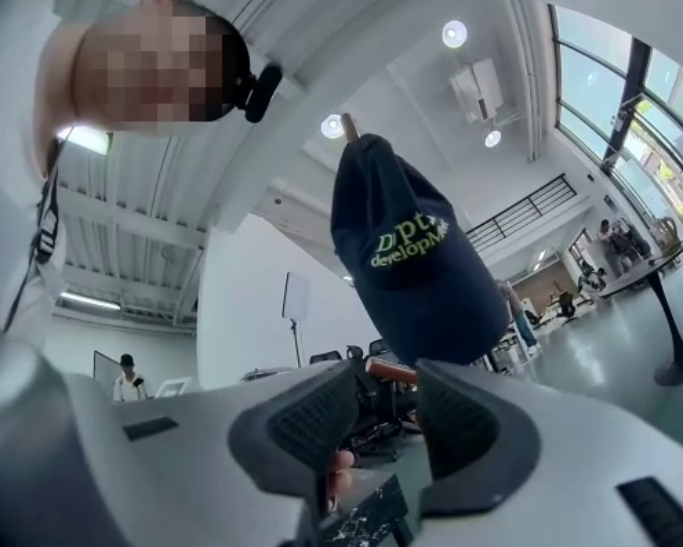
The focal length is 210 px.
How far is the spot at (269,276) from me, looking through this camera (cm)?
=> Roughly 286.9 centimeters.
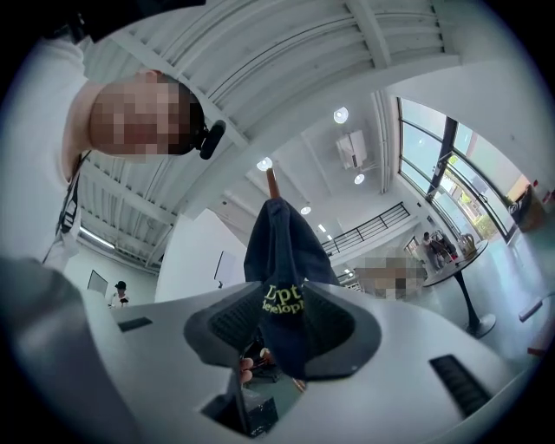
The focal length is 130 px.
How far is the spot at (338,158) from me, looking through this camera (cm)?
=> Roughly 513.0 centimeters.
